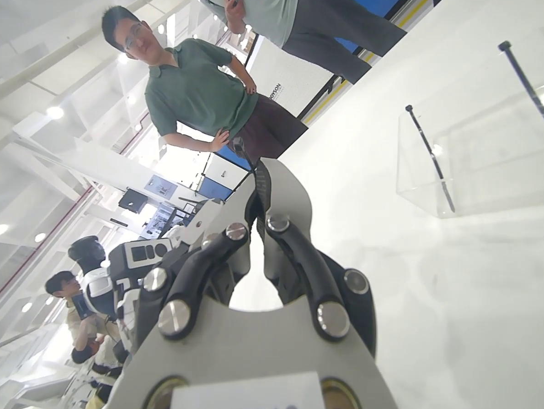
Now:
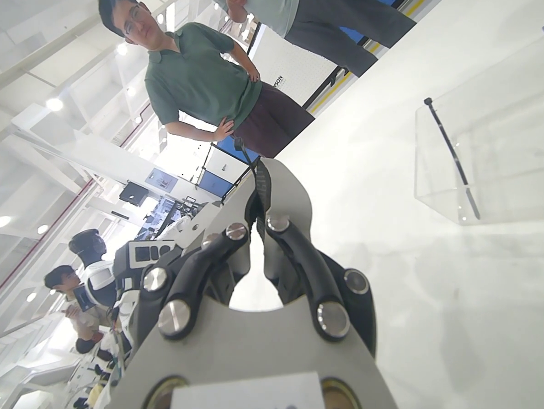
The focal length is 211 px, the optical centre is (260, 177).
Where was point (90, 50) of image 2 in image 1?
[92, 59]
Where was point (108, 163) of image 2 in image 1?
[108, 170]
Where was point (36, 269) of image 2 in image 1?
[32, 279]
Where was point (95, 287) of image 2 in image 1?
[93, 295]
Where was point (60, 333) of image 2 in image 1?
[55, 345]
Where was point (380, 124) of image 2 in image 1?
[370, 130]
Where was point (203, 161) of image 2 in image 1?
[202, 167]
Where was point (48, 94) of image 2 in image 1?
[50, 102]
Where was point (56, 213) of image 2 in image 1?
[54, 221]
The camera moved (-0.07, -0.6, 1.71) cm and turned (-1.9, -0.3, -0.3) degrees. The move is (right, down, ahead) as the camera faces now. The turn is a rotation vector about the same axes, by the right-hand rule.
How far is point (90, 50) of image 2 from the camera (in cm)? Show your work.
Match in image 1: (92, 59)
Lens distortion: too large to triangulate
Depth by eye ~ 290.2 cm
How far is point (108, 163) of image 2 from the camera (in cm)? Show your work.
Match in image 1: (108, 170)
Lens distortion: too large to triangulate
Depth by eye ~ 319.9 cm
